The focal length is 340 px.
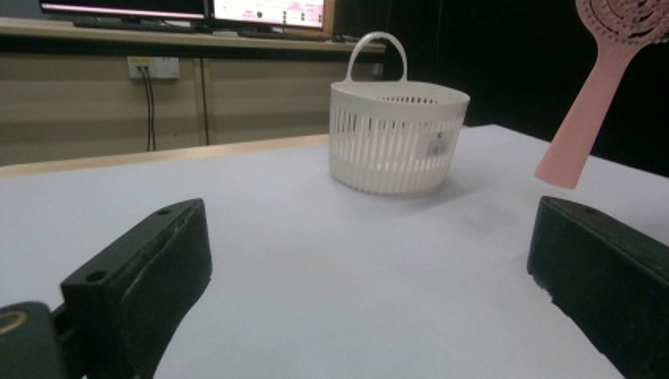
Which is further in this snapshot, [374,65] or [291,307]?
[374,65]

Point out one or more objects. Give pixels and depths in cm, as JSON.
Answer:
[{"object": "basket", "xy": [398, 138], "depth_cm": 33.1}, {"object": "brush handle", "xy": [579, 127], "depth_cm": 24.7}]

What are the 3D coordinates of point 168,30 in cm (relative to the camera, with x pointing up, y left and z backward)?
(65.9, 69.4, -141.0)

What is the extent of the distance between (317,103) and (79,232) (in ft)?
4.991

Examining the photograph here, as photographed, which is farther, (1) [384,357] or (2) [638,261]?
(1) [384,357]

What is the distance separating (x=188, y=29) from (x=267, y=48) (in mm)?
577

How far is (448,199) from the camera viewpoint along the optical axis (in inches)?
14.51

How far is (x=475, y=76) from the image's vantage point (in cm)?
126.7

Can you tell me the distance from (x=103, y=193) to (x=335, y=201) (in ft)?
0.716

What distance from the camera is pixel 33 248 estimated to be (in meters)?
0.243

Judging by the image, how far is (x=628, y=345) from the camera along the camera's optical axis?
65 mm

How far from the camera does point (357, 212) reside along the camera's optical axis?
0.329 m

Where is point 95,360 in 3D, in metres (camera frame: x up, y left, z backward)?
(-0.029, 0.040, -0.057)

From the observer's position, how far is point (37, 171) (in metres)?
0.395

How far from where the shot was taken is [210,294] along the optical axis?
0.718 ft

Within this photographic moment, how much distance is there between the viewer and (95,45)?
86.9 cm

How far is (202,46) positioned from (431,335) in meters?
1.071

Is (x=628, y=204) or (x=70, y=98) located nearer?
(x=628, y=204)
